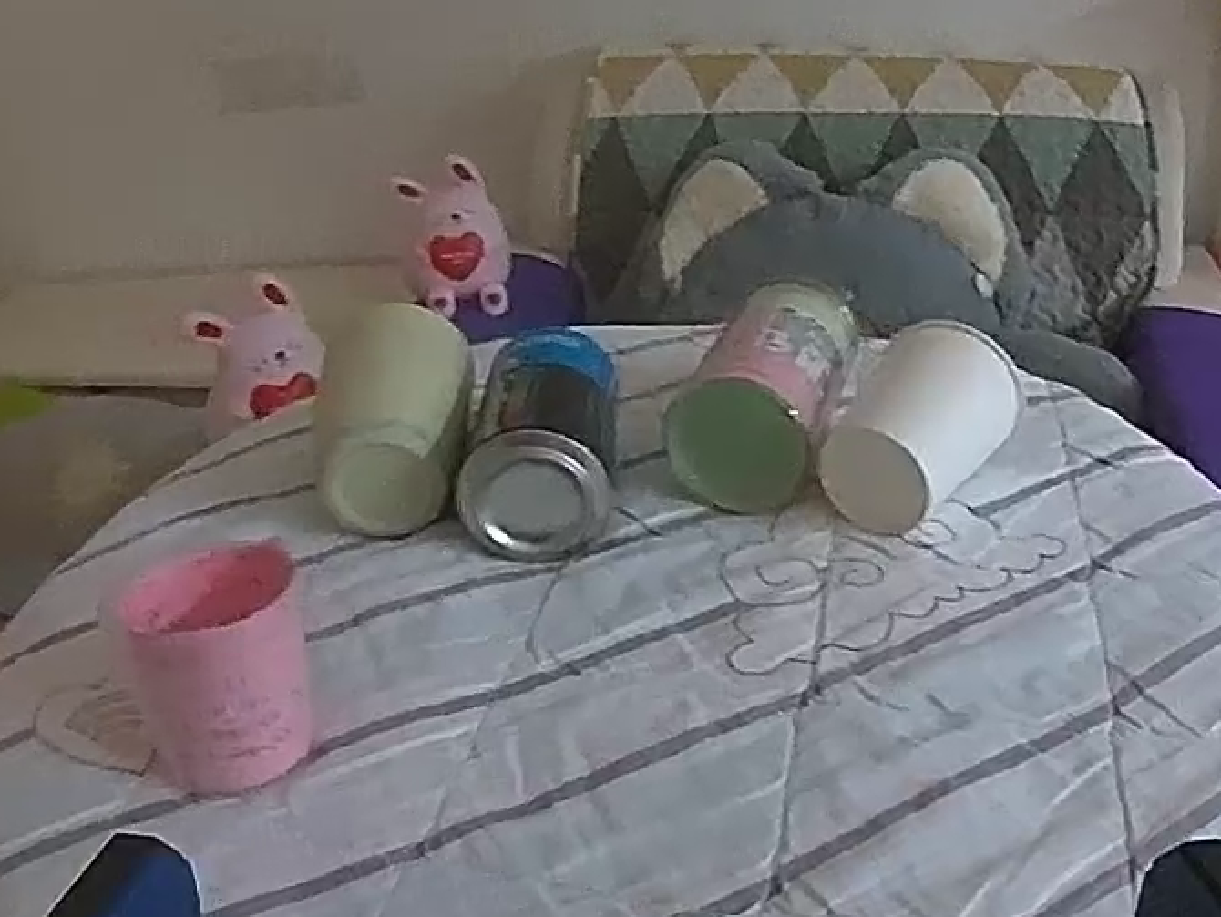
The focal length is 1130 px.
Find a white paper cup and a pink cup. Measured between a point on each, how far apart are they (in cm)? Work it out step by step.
White paper cup: at (930, 412), depth ≈ 46.7 cm
Pink cup: at (210, 635), depth ≈ 32.5 cm
Difference across the image ≈ 26.5 cm
Depth difference = 46.7 − 32.5 = 14.2 cm
Distance = √(difference across the image² + depth difference²) = √(26.5² + 14.2²) = 30.1 cm
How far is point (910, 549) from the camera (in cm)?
47.0
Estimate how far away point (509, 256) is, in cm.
118.4
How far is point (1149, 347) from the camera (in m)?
1.016
